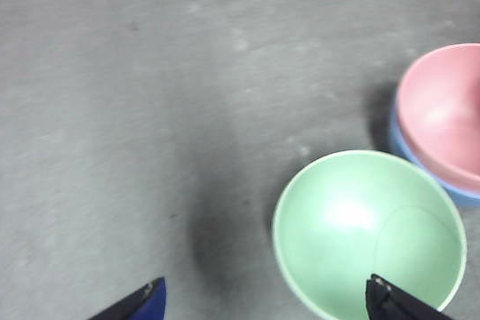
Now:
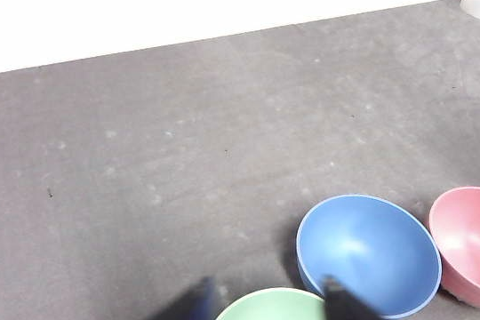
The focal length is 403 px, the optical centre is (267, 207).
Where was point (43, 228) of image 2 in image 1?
[127, 64]
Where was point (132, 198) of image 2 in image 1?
[217, 41]
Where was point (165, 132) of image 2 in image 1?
out of view
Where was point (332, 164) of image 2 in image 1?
[449, 22]
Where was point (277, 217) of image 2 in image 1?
[373, 79]
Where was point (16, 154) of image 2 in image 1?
out of view
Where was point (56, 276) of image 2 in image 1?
[140, 114]
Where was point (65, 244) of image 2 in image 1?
[148, 82]
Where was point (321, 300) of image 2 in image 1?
[416, 170]
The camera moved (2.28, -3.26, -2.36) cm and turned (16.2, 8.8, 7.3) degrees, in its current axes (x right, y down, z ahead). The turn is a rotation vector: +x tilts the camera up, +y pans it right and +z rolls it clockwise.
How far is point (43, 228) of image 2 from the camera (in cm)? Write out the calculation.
Match in image 1: (127, 64)
Lens distortion: small
Corrected for the turn = (127, 64) rotated by (-16.2, -8.8, -7.3) degrees = (52, 201)
Shift in y = 201 − 228 = -27 px
Pixels from centre = 201 − 207 = -6 px
Depth = (focal length × move down − pixels from centre × move ahead) / shift = (403 × (-3.26) − (-6) × (-2.36)) / (-27) = (-1313.78 − 14.16) / (-27) = -1327.94 / (-27) = 49.2 cm
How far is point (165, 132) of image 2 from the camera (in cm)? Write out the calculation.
Match in image 1: out of view, so can't triangulate
Depth ≈ 61.9 cm
